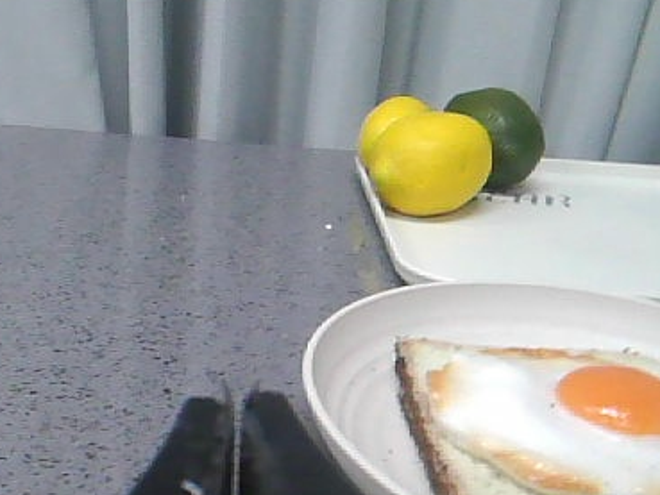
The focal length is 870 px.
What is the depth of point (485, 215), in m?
0.550
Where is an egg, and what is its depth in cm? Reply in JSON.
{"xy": [585, 429], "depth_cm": 27.0}
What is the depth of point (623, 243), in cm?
51.2
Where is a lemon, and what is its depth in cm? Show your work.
Position in the image: (431, 163)
Edges: (371, 163), (490, 163)
Size in pixels = 490 - 371 = 119 px
Actual size ≈ 7.2 cm
Distance from the camera = focal length * actual size / size in pixels = 870 * 7.2 / 119 = 52.6 cm
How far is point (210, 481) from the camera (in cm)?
9.4
